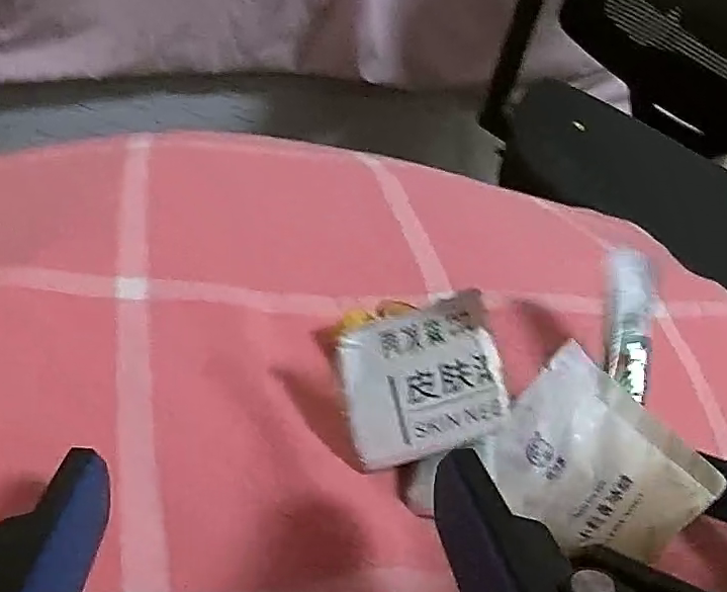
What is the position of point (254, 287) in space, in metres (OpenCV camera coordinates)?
(-0.036, -0.003, 0.201)

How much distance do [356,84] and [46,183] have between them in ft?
2.724

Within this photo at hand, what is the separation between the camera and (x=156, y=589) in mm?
116

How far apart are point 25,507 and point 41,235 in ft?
0.352

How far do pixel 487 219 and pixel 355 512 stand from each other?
16.7cm

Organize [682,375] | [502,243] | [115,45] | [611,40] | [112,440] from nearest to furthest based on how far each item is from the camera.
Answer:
1. [112,440]
2. [682,375]
3. [502,243]
4. [611,40]
5. [115,45]

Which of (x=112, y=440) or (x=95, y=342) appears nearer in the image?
(x=112, y=440)

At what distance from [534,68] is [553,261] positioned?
83.9 cm

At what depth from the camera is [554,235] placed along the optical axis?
0.929 ft

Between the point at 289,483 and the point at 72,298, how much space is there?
87mm

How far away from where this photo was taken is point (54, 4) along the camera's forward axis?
0.752 metres

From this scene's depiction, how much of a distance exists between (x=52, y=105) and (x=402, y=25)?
1.888 feet

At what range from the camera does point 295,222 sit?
235 millimetres

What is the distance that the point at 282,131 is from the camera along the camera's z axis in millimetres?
1016

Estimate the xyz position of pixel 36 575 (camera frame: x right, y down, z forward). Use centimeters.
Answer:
(-4.6, 4.1, 7.4)

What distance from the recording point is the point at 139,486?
134 millimetres

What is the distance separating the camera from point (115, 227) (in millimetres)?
204

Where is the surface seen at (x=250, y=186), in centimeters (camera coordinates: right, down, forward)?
(-4.5, -4.4, 24.6)

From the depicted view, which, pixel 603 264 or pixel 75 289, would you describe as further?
pixel 603 264

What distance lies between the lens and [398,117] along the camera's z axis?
1036 mm

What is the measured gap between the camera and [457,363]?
160mm

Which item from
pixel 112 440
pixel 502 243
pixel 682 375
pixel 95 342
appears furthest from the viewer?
pixel 502 243
